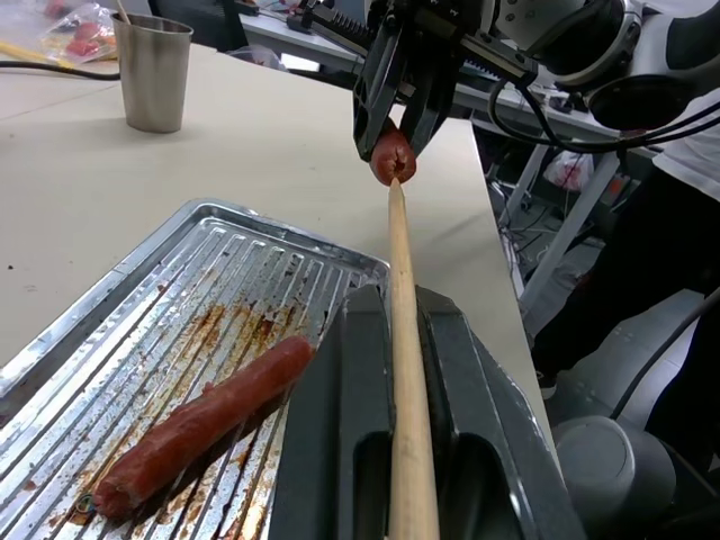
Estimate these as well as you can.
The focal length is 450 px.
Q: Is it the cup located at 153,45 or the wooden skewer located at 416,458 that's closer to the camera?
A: The wooden skewer.
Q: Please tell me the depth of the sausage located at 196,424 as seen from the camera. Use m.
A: Roughly 0.156 meters.
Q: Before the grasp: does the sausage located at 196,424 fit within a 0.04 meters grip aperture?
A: Yes.
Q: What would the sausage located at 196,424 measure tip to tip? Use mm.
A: Roughly 95 millimeters.
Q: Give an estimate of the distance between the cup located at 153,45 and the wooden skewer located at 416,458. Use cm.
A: Roughly 41.2 centimeters.
